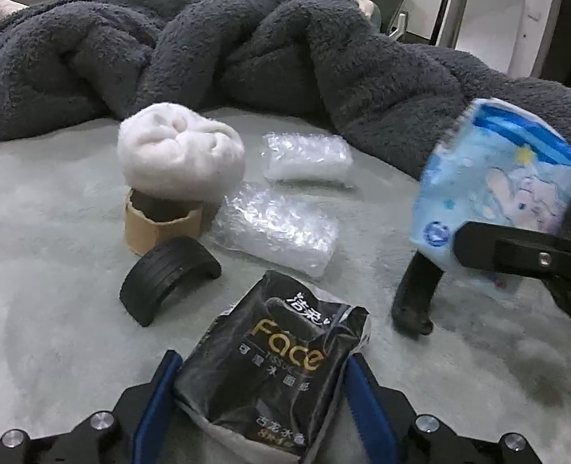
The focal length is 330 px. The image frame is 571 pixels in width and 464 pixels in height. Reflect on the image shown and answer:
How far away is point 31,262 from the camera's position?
138 mm

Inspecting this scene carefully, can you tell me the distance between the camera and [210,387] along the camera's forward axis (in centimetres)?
9.3

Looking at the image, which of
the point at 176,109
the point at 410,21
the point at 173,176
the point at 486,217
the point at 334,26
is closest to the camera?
the point at 486,217

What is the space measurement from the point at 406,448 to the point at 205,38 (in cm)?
35.1

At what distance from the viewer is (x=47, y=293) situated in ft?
0.411

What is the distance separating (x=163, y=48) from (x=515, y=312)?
1.282 feet

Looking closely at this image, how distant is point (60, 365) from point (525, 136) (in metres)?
0.208

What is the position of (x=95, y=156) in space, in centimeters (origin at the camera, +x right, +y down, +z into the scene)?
(-15.5, -6.8, 23.4)

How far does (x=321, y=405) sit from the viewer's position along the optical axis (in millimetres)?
96

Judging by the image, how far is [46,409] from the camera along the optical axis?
0.278 ft

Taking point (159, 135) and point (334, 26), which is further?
point (334, 26)

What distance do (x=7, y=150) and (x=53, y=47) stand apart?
0.369 ft

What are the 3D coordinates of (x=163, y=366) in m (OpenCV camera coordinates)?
(-0.041, 0.044, 0.097)

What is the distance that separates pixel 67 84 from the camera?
253 mm

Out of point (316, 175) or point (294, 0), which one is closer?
point (316, 175)

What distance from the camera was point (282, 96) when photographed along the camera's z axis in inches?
13.72

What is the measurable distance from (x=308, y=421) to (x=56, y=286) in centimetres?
13.1

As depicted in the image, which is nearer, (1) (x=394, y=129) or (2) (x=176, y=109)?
(2) (x=176, y=109)

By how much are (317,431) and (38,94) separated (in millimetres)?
355

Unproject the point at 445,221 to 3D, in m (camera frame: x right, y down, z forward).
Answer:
(0.068, -0.006, 0.127)

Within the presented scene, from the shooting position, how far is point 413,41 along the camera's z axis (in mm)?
1635

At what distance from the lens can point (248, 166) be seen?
0.831 feet

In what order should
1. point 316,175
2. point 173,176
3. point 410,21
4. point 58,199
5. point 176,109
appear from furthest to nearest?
point 410,21
point 316,175
point 58,199
point 176,109
point 173,176
